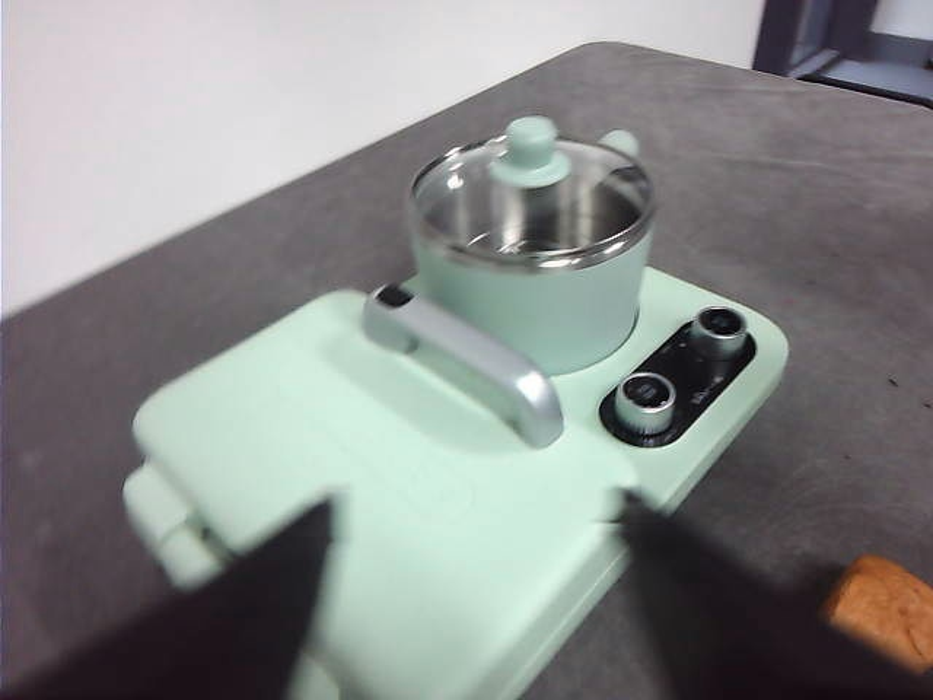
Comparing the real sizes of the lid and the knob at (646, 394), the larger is the lid.
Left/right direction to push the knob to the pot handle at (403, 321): left.
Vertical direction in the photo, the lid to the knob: down.
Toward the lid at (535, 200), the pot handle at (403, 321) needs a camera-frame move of 0.079 m right, 0.078 m up and 0.044 m forward.
